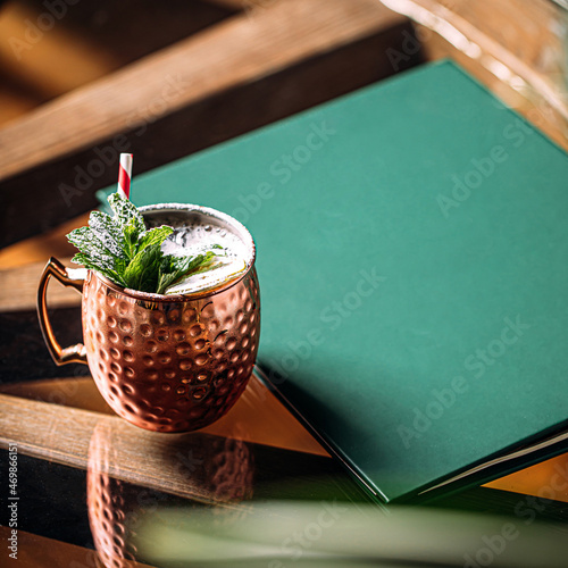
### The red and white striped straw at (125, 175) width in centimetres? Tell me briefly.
0.6 cm, roughly.

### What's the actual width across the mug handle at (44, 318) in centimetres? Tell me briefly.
The mug handle at (44, 318): about 2.6 cm.

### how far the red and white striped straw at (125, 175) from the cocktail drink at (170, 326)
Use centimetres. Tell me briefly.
8.3 cm

